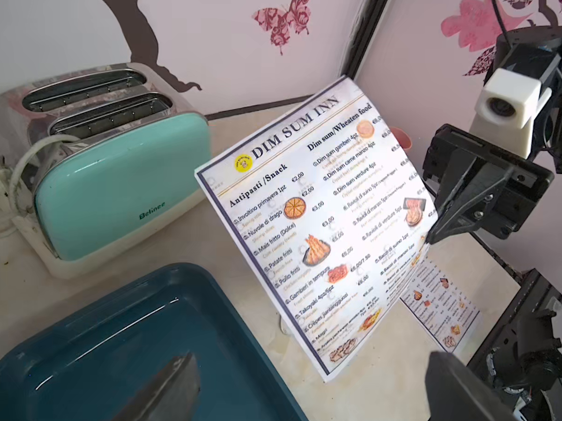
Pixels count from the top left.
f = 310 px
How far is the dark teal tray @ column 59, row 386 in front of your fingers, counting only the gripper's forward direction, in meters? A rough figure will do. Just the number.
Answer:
0.17
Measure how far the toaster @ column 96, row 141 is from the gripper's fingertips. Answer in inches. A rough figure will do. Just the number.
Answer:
16
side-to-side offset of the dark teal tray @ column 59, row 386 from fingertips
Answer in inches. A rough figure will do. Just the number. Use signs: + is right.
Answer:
-12
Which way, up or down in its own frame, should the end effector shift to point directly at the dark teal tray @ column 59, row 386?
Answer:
down
